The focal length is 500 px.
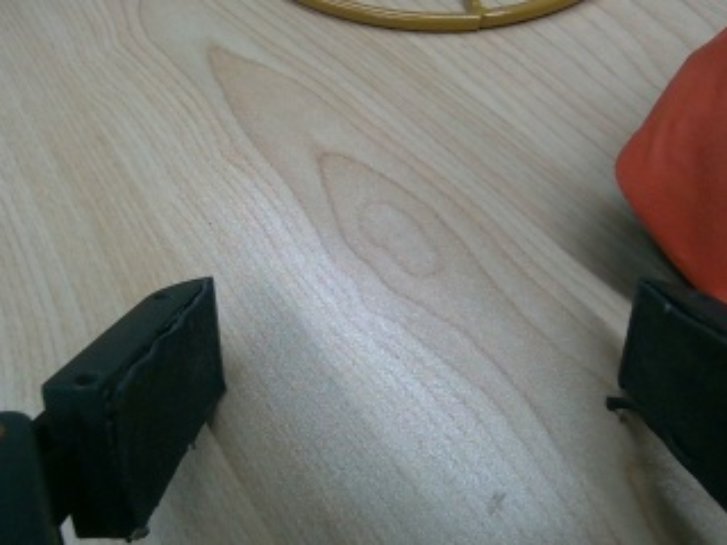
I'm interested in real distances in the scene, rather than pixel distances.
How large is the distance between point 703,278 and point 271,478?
0.091 meters

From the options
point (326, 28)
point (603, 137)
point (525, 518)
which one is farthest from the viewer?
point (326, 28)

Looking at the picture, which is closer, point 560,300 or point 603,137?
point 560,300

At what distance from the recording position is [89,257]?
0.382 feet

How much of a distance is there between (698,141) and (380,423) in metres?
0.079

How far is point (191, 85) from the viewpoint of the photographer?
14.4cm

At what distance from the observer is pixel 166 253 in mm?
116

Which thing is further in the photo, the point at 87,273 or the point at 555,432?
the point at 87,273

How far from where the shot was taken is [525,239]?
4.54 inches

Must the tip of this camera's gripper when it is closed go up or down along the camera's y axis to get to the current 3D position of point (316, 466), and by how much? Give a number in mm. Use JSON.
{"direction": "down", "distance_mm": 30}

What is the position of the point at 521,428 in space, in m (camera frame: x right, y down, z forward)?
(0.031, 0.030, 0.095)

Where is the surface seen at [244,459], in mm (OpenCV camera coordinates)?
(-22, 35, 94)

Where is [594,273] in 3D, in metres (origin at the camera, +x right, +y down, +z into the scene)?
(0.052, 0.000, 0.110)

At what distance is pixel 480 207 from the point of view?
12.0 centimetres

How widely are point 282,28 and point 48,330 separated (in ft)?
0.360

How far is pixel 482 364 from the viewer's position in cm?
10.1

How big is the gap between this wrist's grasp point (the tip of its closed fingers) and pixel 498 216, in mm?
29

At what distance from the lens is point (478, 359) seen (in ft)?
0.333

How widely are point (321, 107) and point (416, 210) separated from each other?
0.043 m

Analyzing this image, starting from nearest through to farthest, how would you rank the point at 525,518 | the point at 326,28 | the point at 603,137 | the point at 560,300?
the point at 525,518 → the point at 560,300 → the point at 603,137 → the point at 326,28

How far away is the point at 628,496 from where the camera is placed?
88 mm

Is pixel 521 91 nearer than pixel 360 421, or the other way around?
pixel 360 421

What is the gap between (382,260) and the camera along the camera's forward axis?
114 millimetres

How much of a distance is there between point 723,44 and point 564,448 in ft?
0.264

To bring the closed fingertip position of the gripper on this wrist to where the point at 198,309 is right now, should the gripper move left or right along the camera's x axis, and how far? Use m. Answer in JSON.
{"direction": "left", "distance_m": 0.038}

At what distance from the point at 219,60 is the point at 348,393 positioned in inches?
4.30

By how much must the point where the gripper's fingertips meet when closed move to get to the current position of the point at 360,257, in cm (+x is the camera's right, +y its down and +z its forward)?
(-1.3, -1.0, 0.2)
